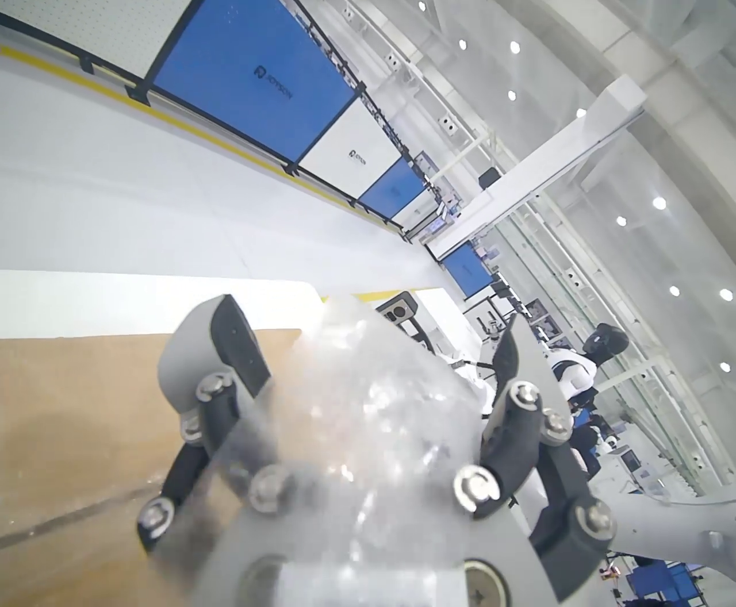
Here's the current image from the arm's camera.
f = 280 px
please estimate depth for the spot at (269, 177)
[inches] 104 inches.
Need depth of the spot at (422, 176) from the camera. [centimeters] 490 centimeters.
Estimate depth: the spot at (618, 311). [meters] 7.34 meters.
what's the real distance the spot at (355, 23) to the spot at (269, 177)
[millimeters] 5184 millimeters.
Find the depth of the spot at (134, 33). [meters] 1.40 meters.
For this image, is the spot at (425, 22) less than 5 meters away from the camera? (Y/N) N.
